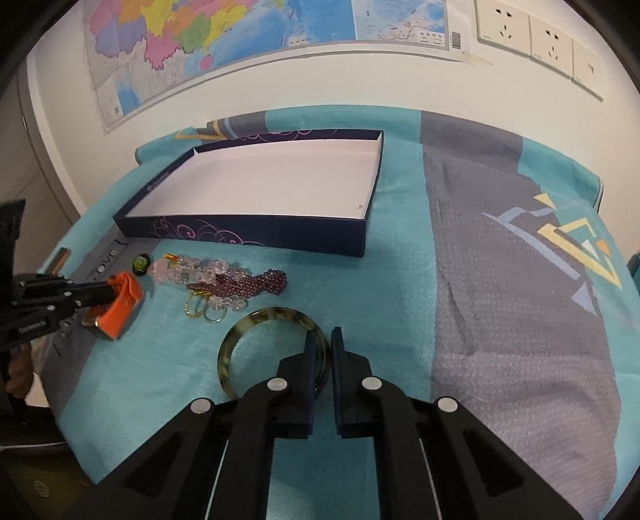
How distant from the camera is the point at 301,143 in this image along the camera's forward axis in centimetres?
28.5

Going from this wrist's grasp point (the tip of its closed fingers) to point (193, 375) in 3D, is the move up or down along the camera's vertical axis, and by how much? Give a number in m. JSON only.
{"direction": "down", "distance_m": 0.022}

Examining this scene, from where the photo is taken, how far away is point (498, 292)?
0.13 m

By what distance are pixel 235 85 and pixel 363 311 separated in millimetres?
448

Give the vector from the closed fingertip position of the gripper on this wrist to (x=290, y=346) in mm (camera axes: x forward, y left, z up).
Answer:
(0, 18, -2)

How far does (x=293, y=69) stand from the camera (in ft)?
0.94

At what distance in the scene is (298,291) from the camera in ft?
0.51

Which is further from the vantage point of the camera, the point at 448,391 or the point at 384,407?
the point at 448,391

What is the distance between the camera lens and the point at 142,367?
0.417 ft

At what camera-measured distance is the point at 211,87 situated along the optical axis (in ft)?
1.08

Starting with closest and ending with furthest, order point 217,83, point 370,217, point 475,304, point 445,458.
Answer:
1. point 445,458
2. point 475,304
3. point 370,217
4. point 217,83

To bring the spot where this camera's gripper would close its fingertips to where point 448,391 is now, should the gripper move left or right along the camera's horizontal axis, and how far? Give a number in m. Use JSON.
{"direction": "right", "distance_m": 0.062}

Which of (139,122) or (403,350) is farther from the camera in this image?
(139,122)

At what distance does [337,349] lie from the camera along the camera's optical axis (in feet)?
0.32

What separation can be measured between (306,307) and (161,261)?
13.3 cm

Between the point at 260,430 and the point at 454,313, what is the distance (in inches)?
4.83

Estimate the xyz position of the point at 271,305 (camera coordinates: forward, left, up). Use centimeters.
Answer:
(14.9, 3.1, -1.8)

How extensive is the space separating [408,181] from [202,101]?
1.433 feet

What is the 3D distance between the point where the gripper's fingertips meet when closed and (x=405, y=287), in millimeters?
61

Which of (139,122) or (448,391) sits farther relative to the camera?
(139,122)

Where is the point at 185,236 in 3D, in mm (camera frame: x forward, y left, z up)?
(201, 127, 38)

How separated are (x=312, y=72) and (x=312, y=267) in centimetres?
33.6

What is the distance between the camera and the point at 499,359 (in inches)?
4.11

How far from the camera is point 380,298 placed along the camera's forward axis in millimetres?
143

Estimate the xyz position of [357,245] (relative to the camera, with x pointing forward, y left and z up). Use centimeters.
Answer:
(15.7, -2.4, 2.0)

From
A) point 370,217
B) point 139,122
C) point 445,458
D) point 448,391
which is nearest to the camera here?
point 445,458

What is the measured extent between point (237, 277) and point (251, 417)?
0.359 feet
